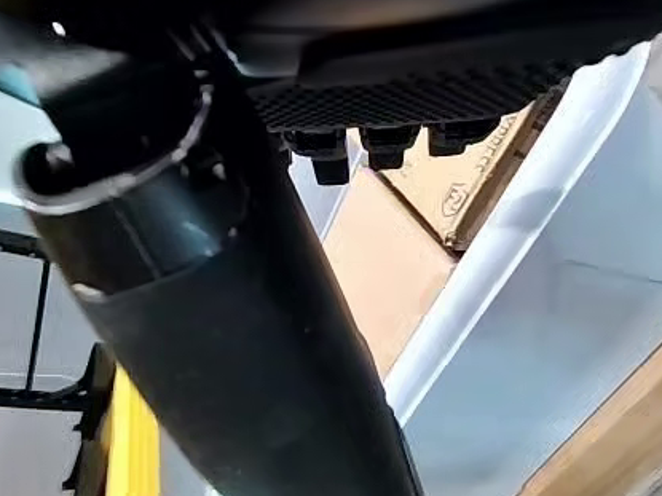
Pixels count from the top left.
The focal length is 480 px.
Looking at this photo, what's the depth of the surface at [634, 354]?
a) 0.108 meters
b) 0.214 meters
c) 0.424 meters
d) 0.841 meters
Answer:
c
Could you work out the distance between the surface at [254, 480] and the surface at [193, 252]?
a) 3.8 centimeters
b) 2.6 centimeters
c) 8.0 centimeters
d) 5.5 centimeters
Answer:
a
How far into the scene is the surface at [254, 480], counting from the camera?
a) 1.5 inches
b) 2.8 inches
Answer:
b
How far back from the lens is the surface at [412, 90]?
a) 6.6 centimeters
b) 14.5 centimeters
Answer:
a
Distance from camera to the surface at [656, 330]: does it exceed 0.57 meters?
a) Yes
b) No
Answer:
b
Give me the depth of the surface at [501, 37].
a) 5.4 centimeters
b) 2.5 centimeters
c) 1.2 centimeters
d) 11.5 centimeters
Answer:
a
